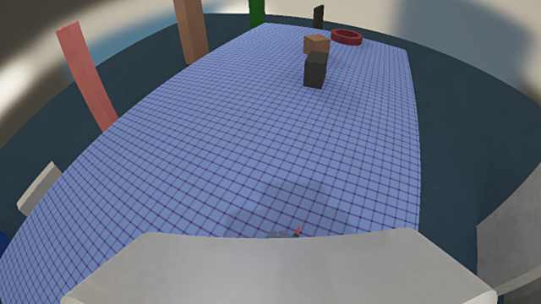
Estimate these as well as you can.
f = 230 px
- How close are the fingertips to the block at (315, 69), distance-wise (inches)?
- 14 inches
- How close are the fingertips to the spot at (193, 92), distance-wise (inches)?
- 15 inches
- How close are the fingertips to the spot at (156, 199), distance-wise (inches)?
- 8 inches
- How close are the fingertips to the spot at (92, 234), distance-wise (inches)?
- 10 inches
